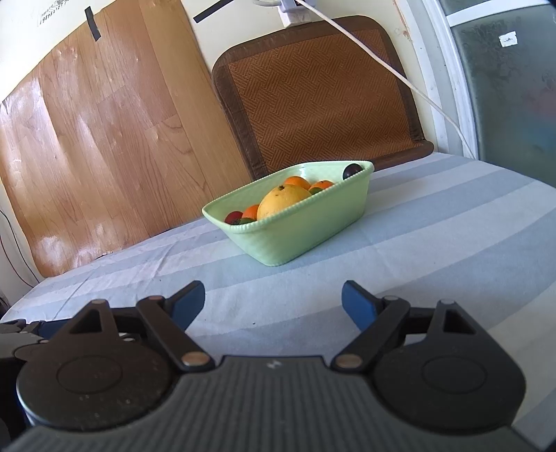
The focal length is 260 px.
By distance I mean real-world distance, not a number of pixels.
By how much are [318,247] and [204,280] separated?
0.402 ft

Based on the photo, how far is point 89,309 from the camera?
0.072 m

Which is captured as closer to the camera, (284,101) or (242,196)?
(242,196)

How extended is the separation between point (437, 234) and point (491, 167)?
0.193 m

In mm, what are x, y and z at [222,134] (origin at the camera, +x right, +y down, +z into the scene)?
(-97, -176, 490)

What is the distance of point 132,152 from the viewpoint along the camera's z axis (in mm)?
496

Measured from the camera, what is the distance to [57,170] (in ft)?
1.625

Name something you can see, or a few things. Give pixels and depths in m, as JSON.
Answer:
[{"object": "pale green ribbed ceramic dish", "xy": [313, 226], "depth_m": 0.237}]

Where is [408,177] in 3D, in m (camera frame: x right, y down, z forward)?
(0.197, -0.065, 0.332)

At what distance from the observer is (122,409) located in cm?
3.5

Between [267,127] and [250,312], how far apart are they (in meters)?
0.375

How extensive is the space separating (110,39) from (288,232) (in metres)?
0.587

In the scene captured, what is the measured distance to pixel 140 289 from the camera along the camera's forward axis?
29.7 centimetres

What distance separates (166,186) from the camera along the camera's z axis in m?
0.529

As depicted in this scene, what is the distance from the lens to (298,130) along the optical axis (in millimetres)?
476

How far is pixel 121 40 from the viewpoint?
39.2 cm

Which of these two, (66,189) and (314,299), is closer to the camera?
(314,299)

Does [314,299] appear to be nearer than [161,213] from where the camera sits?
Yes
